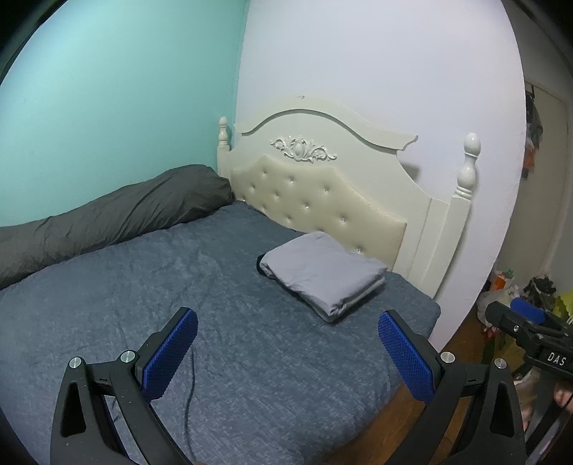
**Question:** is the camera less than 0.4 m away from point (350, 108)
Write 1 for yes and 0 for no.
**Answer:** 0

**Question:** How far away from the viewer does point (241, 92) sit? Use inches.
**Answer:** 43.2 in.

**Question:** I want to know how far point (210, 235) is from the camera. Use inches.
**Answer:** 38.6 in.

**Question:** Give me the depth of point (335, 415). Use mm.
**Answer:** 340 mm.

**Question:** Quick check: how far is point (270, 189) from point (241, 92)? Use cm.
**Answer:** 66.8 cm.

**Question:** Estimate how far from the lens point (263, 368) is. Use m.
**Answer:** 0.440 m.

